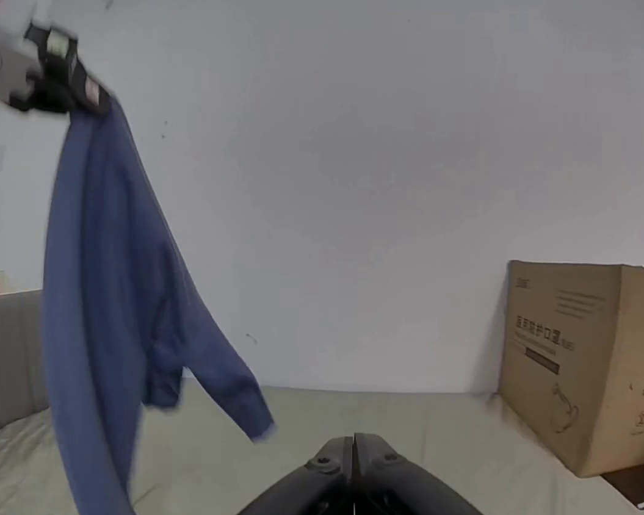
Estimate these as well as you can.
Operator: How far off is the point at (643, 191) from whoever took this picture?
Robot: 101.7 cm
Operator: Which is the more distant of the point at (120, 61) and the point at (387, 417)?
Robot: The point at (120, 61)
Operator: What's the as-the-crow-flies distance from the point at (502, 295) to the point at (578, 20)?
Robot: 133.7 cm
Operator: How do the point at (502, 295) and the point at (140, 130) compare, which is closer to the camera?
Robot: The point at (502, 295)
Operator: how far away is the point at (578, 20) from the camera in this shot
Robot: 103.9 cm
Operator: Could you tell me how far apart the point at (374, 38) and the point at (643, 191) really are?
Robot: 127.7 cm
